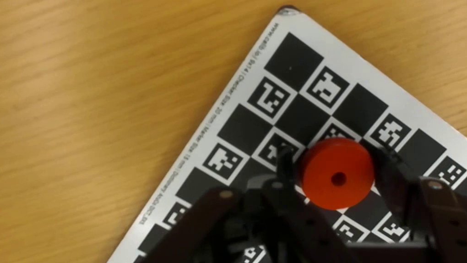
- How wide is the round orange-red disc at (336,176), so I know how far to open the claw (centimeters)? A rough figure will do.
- 4 cm
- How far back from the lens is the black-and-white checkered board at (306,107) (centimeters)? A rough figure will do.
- 16 cm
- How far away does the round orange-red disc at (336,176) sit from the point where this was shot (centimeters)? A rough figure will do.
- 17 cm
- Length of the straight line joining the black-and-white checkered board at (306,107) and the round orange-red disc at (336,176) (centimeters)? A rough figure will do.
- 4 cm
